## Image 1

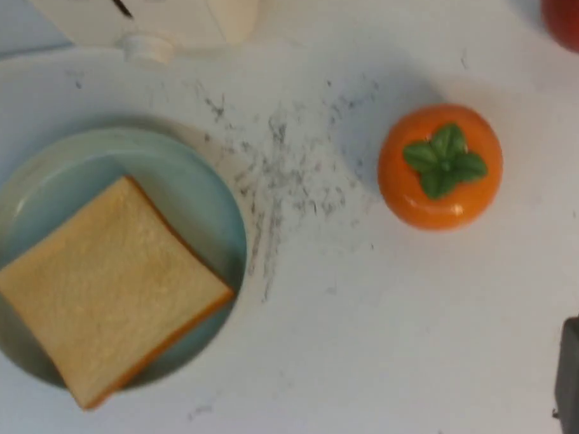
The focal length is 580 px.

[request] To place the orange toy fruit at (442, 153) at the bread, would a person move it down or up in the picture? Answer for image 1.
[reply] down
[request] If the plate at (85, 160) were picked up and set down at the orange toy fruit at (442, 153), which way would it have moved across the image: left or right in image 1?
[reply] right
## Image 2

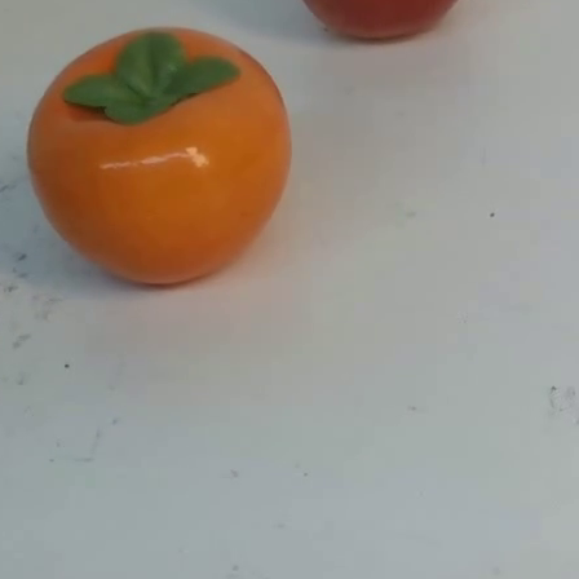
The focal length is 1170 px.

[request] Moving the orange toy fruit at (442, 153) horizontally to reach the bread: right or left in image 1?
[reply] left
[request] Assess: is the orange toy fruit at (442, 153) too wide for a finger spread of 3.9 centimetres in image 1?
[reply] yes
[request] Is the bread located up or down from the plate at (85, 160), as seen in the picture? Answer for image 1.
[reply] down
